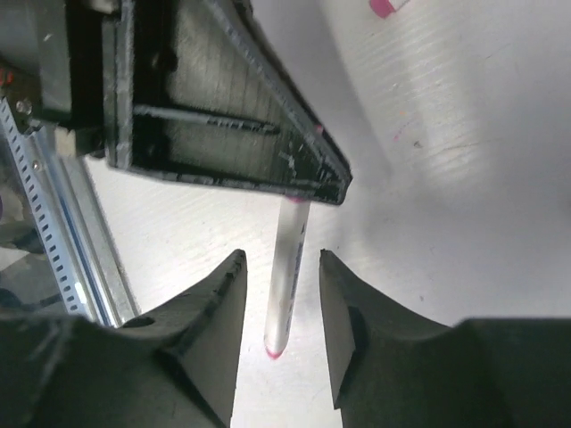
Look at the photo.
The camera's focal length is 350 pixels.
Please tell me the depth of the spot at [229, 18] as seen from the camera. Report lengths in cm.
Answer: Around 10.8 centimeters.
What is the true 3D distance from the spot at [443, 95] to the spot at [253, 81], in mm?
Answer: The distance is about 92 millimeters.
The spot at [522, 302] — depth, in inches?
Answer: About 6.1 inches.
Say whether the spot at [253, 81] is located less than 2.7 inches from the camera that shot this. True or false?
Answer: false
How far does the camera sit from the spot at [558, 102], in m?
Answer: Depth: 0.137 meters.
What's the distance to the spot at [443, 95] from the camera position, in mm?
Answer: I'd say 156 millimeters.
